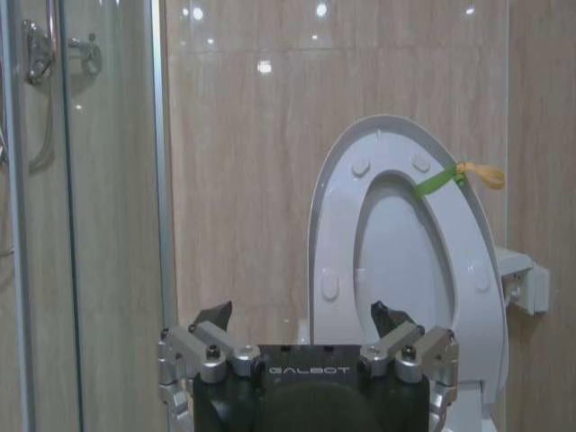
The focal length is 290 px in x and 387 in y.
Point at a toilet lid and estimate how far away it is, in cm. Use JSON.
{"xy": [399, 247], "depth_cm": 66.1}
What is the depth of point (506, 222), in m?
0.946
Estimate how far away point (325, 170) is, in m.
0.653
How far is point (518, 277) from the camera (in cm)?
84.0
